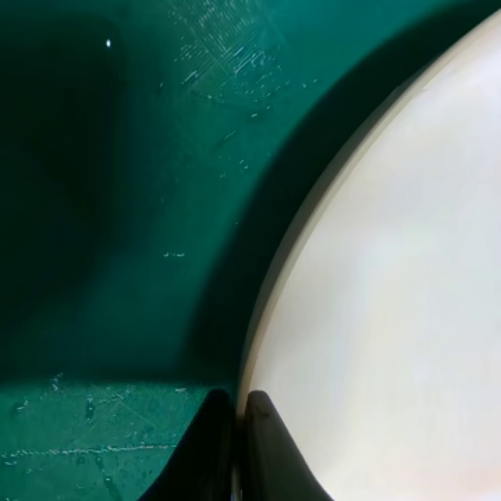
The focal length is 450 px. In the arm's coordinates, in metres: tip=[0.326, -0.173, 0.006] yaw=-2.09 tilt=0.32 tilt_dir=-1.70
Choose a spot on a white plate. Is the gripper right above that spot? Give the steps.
White plate: pixel (437, 363)
Spot straight below the gripper: (221, 382)
Gap right in the picture ≈ 0.058 m
Gap up in the picture ≈ -0.003 m
Picture right, in the arm's axes = (cos(yaw), sin(yaw)) = (cos(-2.09), sin(-2.09)) = (-0.496, -0.868)
Picture up, in the arm's axes = (-sin(yaw), cos(yaw)) = (0.868, -0.496)
Move = gap right × picture right + gap up × picture up = 0.058 × (-0.496, -0.868) + (-0.003) × (0.868, -0.496) = (-0.031, -0.049) m
Goal = tip + move = (0.326, -0.173) + (-0.031, -0.049) = (0.295, -0.222) m
Distance to move = √((-0.031)² + (-0.049)²) = 0.058 m
Lined up (within 0.02 m)? 0.058 ≥ 0.02, so no
